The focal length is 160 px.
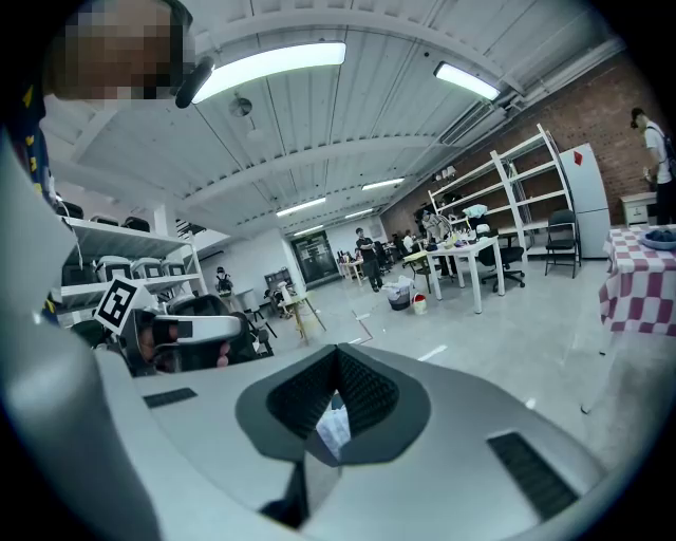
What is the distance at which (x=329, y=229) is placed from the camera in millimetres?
5103

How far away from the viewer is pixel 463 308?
5.635 feet

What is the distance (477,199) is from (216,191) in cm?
537.0

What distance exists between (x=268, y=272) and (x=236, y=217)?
1.852 m

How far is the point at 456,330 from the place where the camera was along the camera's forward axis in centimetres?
140.1

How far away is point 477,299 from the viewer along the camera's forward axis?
1.429 meters

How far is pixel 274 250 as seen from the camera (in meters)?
4.673

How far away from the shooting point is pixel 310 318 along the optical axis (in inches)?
137.40

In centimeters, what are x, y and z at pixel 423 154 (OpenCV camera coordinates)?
(201.1, -262.8, 304.8)

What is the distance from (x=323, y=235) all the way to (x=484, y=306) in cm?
443.5

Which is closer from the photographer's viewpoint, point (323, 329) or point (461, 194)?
point (323, 329)

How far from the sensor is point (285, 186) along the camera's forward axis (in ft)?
10.644

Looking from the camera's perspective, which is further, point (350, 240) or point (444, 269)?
point (350, 240)

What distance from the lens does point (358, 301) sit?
352.4 cm

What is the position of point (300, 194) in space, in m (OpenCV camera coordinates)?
(-0.965, -1.860, 3.902)

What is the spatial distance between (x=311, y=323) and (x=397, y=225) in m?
4.425

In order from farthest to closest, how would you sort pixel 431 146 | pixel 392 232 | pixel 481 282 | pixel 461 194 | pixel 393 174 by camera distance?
pixel 392 232 → pixel 393 174 → pixel 461 194 → pixel 431 146 → pixel 481 282

